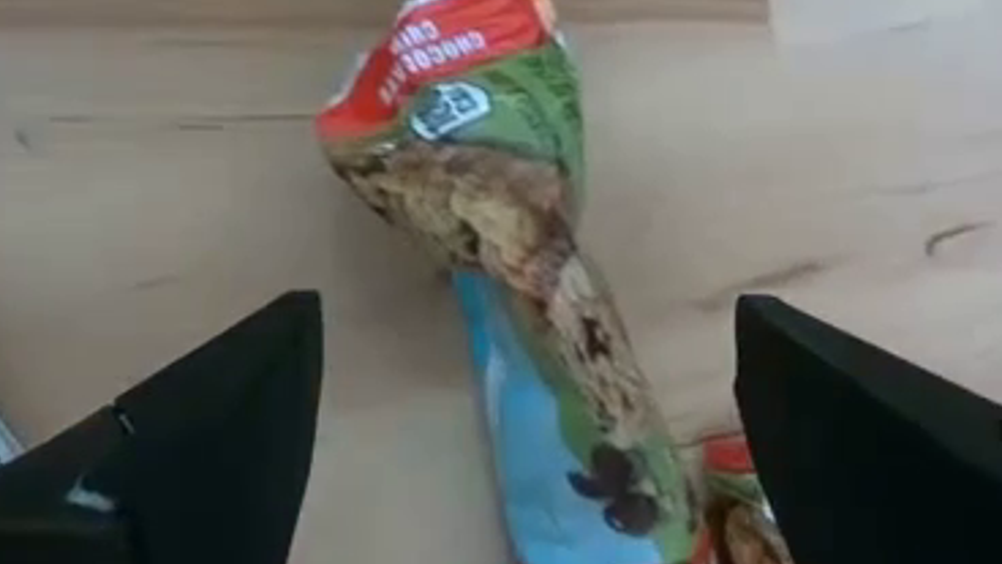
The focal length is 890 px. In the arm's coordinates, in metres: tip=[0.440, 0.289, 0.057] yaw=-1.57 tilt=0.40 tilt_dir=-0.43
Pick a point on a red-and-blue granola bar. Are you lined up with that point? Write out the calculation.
Red-and-blue granola bar: at (524, 363)
Going straight down, the gripper lands at: (524, 327)
Offset right in the picture ≈ 0.002 m
Offset up in the picture ≈ -0.006 m
Picture right, in the arm's axes = (cos(yaw), sin(yaw)) = (cos(-1.57), sin(-1.57)) = (0.001, -1.000)
Picture up, in the arm's axes = (-sin(yaw), cos(yaw)) = (1.000, 0.001)
Move = offset right * picture right + offset up * picture up = 0.002 * (0.001, -1.000) + (-0.006) * (1.000, 0.001) = (-0.006, -0.002) m
Goal = tip + move = (0.440, 0.289) + (-0.006, -0.002) = (0.434, 0.287) m
Length of the move = sqrt((-0.006)^2 + (-0.002)^2) = 0.006 m
Lined up (within 0.02 m)? 0.006 < 0.02, so yes
